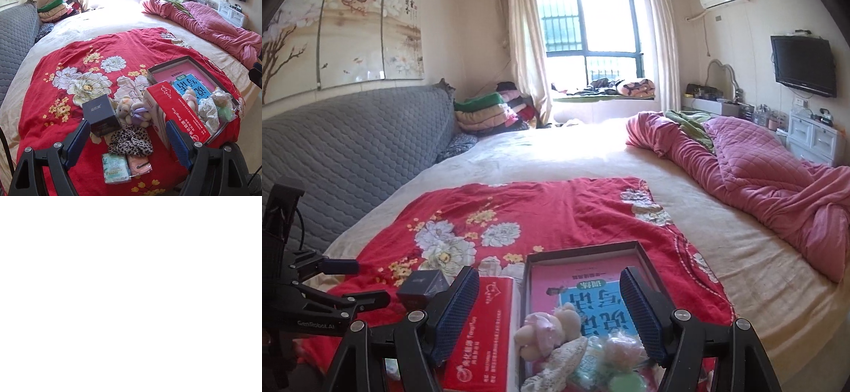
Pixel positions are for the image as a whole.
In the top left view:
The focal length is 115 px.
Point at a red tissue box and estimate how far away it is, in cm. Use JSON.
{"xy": [178, 108], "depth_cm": 22.4}
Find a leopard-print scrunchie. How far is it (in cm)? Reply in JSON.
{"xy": [130, 142], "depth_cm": 24.9}
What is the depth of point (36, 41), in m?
0.864
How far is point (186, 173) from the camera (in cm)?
20.9
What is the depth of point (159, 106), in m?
0.231
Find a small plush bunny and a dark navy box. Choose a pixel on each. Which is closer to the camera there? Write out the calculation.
Small plush bunny: at (124, 108), depth: about 28.3 cm
Dark navy box: at (102, 114), depth: about 25.2 cm
Comparison: 25.2 < 28.3
Closer to the camera: dark navy box
